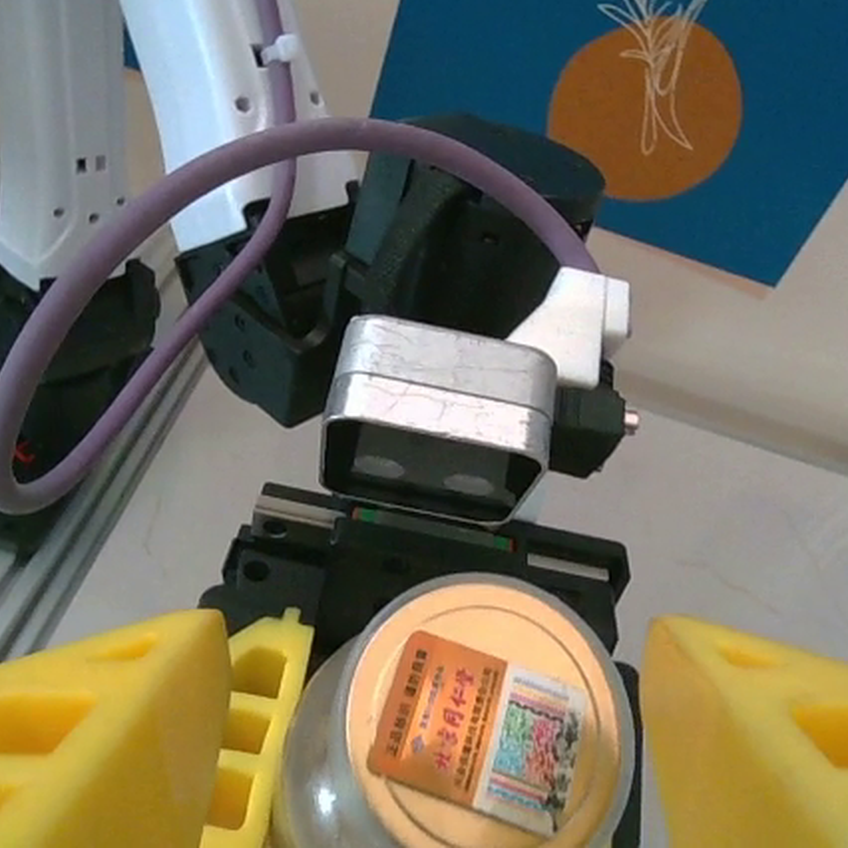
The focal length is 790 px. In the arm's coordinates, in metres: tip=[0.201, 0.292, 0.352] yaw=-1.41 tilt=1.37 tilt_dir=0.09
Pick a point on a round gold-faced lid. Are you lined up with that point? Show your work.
Round gold-faced lid: at (490, 717)
Going straight down, the gripper lands at: (417, 683)
Offset right in the picture ≈ 0.010 m
Offset up in the picture ≈ -0.003 m
Picture right, in the arm's axes = (cos(yaw), sin(yaw)) = (cos(-1.41), sin(-1.41)) = (0.160, -0.987)
Picture up, in the arm's axes = (-sin(yaw), cos(yaw)) = (0.987, 0.160)
Move = offset right · picture right + offset up · picture up = 0.010 · (0.160, -0.987) + (-0.003) · (0.987, 0.160) = (-0.001, -0.010) m
Goal = tip + move = (0.201, 0.292) + (-0.001, -0.010) = (0.200, 0.282) m
Distance to move = √((-0.001)² + (-0.010)²) = 0.010 m
Lined up (within 0.02 m)? 0.010 < 0.02, so yes
